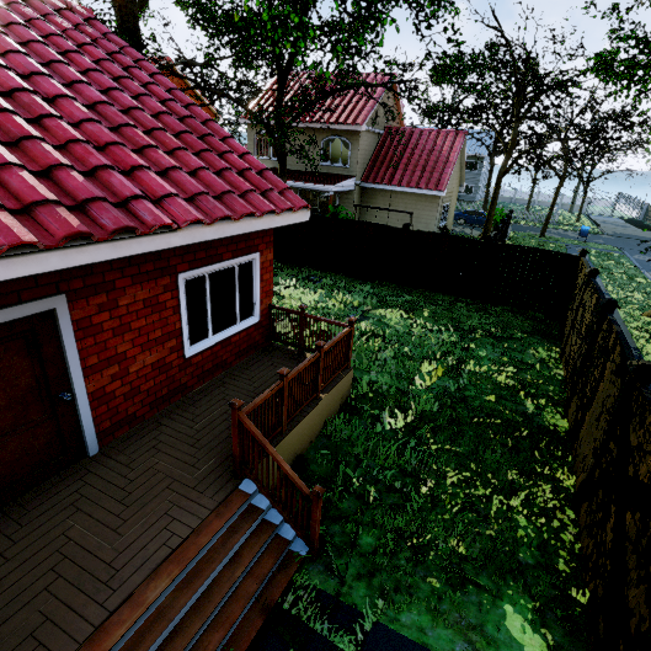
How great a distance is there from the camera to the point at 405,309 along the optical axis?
43.3 ft

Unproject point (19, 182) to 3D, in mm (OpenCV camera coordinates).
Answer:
(-2917, -1355, 3906)

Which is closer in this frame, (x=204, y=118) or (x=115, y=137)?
(x=115, y=137)

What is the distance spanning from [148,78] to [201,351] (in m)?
5.10

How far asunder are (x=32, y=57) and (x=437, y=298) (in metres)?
12.4

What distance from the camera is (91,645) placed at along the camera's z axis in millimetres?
3325

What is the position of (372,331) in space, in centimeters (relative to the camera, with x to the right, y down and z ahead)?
(133, 19, 1101)

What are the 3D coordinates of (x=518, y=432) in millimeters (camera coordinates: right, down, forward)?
(3759, 2087, 7459)

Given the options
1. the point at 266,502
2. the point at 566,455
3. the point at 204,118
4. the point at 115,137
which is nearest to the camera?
the point at 266,502

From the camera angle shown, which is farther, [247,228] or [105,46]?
[105,46]

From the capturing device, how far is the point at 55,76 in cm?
586

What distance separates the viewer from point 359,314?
13008 millimetres

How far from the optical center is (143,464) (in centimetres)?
521

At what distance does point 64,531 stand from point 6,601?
0.74m

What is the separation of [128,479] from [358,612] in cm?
319

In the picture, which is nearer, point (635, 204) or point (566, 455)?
point (566, 455)

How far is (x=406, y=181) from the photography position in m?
23.5

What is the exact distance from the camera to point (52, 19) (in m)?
7.14

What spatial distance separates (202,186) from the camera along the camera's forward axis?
596cm

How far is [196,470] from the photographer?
16.9 ft

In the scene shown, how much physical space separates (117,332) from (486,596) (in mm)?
5694

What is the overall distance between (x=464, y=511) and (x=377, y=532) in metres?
1.44

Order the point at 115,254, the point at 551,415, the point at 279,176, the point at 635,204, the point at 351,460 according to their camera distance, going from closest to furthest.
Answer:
the point at 115,254
the point at 351,460
the point at 551,415
the point at 279,176
the point at 635,204
